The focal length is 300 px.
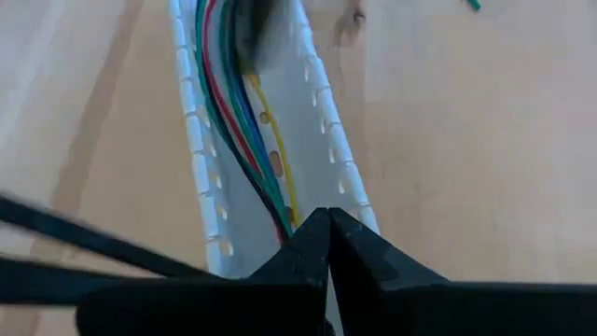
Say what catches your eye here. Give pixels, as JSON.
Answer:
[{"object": "coloured wires", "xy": [238, 121]}]

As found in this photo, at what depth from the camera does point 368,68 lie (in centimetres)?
17.0

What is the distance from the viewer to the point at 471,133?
15.8cm

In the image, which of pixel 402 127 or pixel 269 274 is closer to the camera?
pixel 269 274

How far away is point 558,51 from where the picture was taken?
17.5 cm

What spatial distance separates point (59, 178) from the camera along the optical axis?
146 mm

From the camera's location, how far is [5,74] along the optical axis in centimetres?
16.6

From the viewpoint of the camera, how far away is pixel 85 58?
170 mm

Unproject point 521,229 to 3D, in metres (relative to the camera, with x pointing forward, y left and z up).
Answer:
(0.141, -0.104, -0.027)

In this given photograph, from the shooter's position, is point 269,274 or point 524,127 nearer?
point 269,274

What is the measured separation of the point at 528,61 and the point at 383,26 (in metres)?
0.086

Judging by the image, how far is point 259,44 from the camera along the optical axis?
16.7 cm

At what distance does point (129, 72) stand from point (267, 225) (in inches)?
4.60

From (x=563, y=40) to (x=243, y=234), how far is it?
8.46 inches

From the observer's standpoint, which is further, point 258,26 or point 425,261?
point 258,26

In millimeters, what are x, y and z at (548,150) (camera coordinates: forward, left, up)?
(155, -128, 11)

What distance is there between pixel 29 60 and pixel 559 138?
0.963 feet

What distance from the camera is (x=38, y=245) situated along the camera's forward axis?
13.9 centimetres
